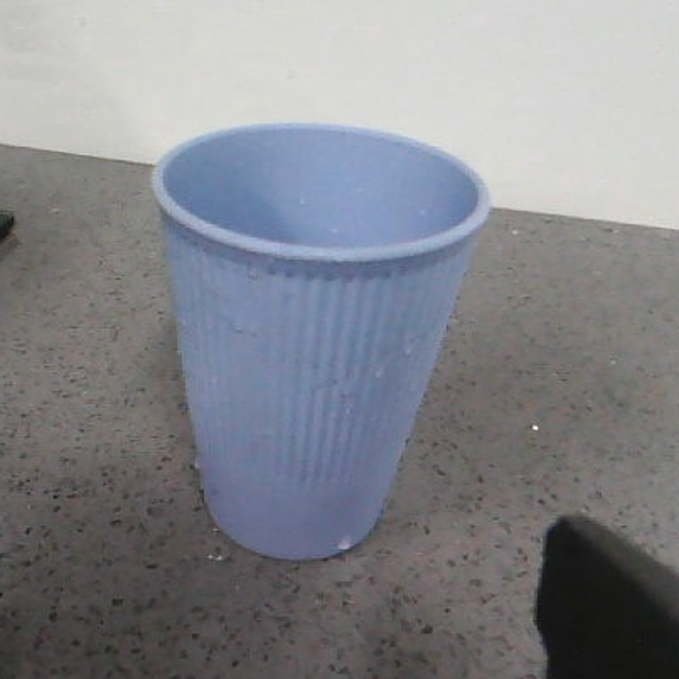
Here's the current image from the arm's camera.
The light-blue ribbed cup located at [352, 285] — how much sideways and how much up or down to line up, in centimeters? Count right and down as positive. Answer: (2.1, -2.6)
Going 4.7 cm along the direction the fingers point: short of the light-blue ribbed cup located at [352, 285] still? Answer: Yes.
